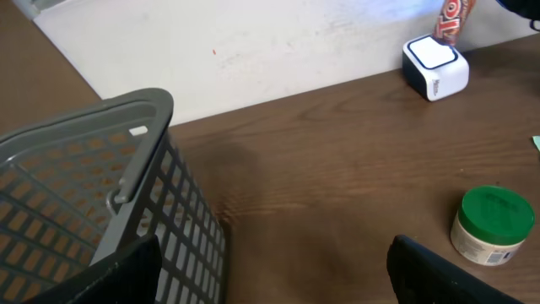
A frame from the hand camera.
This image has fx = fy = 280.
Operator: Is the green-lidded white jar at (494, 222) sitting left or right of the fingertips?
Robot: right
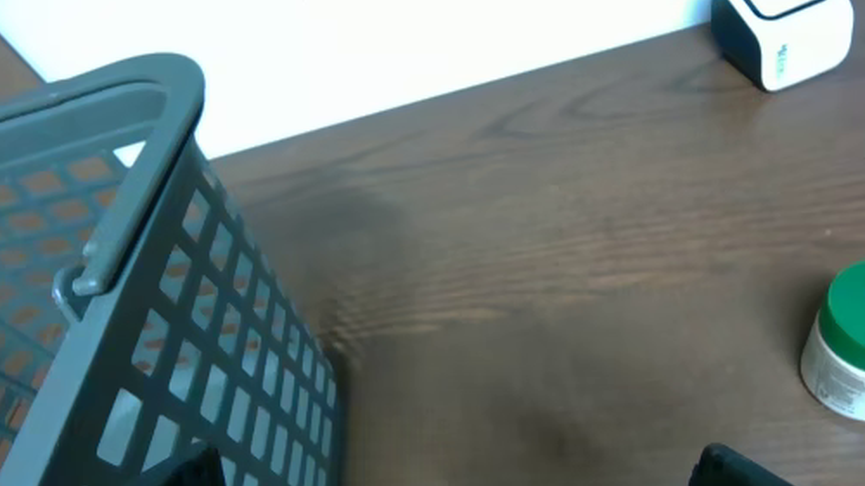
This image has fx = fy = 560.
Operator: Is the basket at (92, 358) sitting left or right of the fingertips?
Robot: left
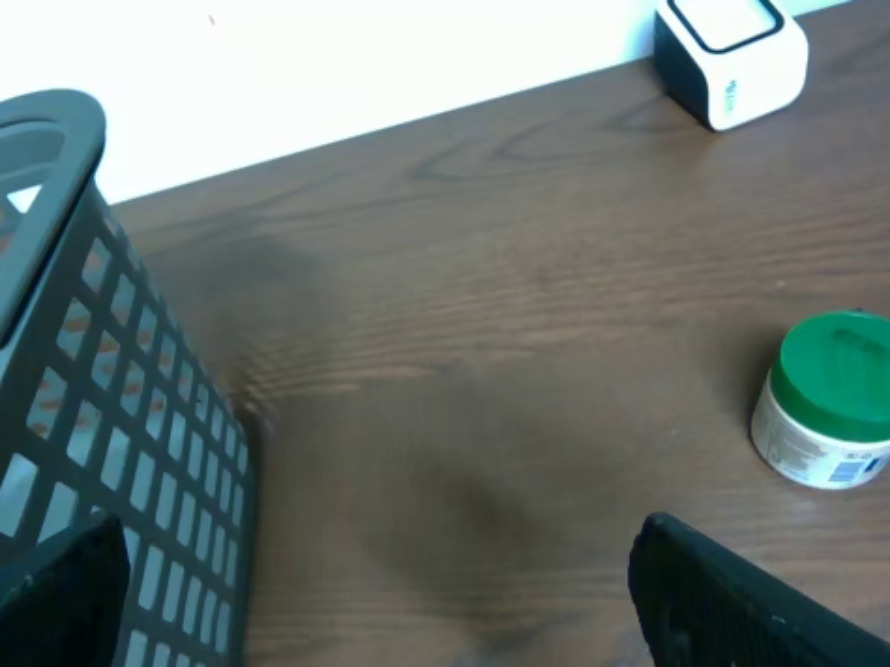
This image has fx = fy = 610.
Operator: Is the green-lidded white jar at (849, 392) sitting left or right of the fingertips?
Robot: right
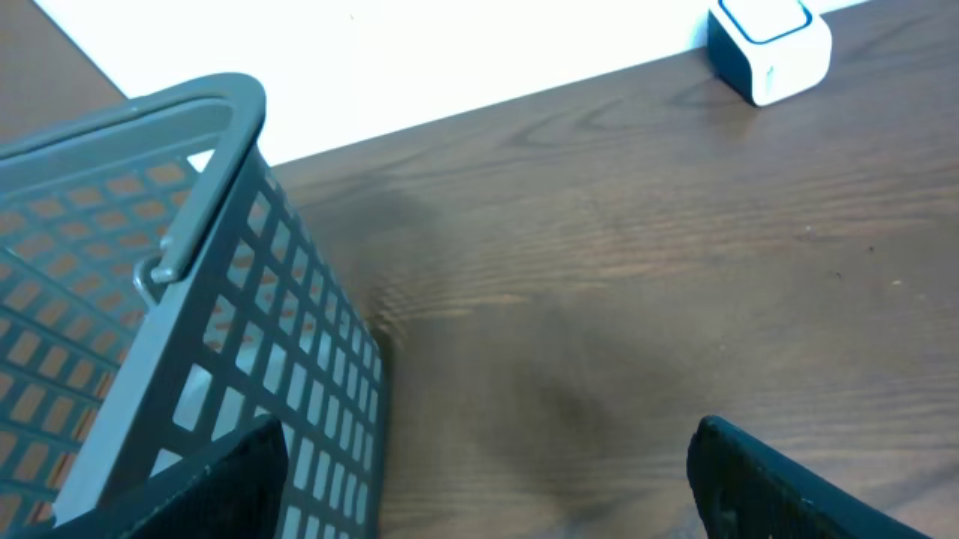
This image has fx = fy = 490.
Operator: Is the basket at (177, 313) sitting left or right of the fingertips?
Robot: left
